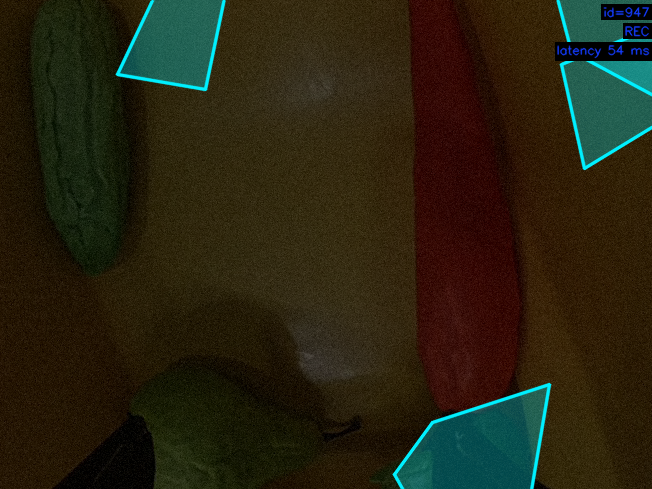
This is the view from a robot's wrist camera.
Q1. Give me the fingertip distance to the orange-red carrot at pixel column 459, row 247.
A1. Close to 8.4 centimetres.

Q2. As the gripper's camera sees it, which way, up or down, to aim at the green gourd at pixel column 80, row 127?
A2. Camera frame says up.

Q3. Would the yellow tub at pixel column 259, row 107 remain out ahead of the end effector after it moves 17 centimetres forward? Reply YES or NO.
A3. NO

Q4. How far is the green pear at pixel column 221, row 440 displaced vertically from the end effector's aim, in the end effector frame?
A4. Moving 5.7 centimetres down aligns it.

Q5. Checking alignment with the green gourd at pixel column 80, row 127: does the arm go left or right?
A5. left

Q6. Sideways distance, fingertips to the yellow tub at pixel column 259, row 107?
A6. Around 1.2 centimetres to the left.

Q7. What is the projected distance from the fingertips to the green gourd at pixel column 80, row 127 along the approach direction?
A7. 8.7 centimetres along the approach axis.

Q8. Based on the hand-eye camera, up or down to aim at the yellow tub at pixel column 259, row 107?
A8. Nudge it up.

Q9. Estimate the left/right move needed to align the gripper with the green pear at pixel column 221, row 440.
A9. 2.6 centimetres to the left, approximately.

